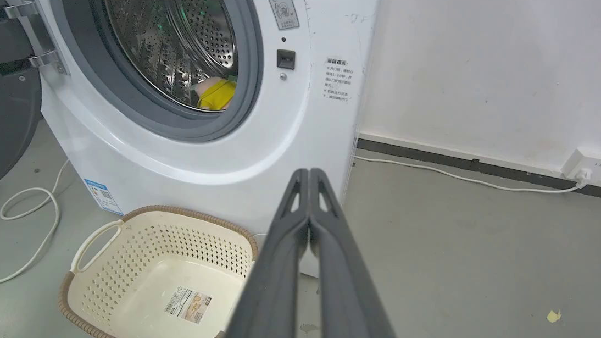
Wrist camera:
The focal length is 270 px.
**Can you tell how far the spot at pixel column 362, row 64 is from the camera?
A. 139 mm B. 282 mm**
B

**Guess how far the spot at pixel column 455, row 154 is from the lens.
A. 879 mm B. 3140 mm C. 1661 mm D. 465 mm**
A

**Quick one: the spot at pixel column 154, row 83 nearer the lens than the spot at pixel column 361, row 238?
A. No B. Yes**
B

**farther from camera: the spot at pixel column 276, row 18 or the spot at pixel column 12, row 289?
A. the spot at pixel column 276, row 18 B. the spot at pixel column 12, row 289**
B

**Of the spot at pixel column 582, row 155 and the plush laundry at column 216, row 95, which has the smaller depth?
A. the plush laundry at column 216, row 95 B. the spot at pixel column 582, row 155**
A

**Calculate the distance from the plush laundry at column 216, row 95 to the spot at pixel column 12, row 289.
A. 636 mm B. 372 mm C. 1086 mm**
A

